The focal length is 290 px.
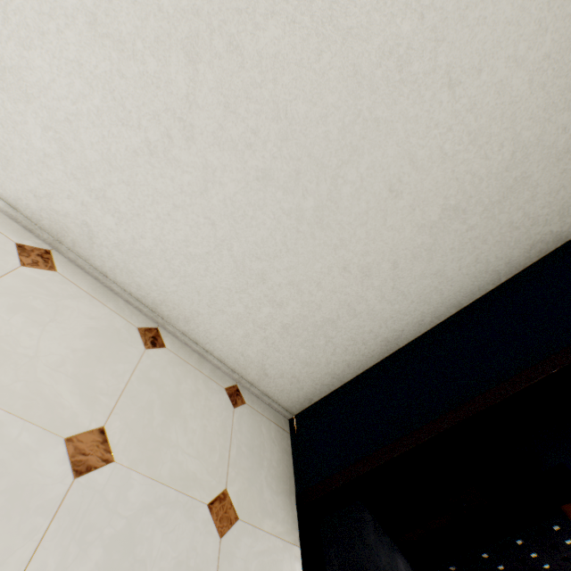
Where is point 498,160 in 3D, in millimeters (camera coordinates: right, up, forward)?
(1221, 719, 1639)

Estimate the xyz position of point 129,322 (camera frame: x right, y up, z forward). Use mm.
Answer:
(-970, -231, 1779)

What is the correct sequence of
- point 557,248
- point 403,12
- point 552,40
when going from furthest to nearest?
1. point 557,248
2. point 552,40
3. point 403,12

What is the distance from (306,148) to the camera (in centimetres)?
154

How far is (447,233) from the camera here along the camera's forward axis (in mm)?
1824

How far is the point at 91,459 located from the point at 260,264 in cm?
125

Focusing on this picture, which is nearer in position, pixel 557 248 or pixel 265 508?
pixel 265 508

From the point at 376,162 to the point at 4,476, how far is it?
6.76 ft

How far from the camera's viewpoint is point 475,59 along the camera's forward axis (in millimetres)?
1409

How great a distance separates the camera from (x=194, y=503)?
138cm

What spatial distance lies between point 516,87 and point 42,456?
2698 millimetres

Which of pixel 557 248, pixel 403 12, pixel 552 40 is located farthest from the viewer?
pixel 557 248

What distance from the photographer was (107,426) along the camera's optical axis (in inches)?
50.9

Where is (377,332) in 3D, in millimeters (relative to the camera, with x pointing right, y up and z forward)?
(696, -353, 2152)

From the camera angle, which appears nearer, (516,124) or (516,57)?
(516,57)

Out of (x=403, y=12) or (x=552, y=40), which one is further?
(x=552, y=40)

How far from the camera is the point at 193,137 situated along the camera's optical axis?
147 cm

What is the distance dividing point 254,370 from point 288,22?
210 cm

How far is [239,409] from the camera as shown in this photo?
2.08 meters

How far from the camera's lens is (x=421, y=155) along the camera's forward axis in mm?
1598

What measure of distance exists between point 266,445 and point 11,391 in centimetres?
153

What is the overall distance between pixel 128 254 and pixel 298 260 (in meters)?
1.04

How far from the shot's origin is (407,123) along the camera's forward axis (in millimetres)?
1518
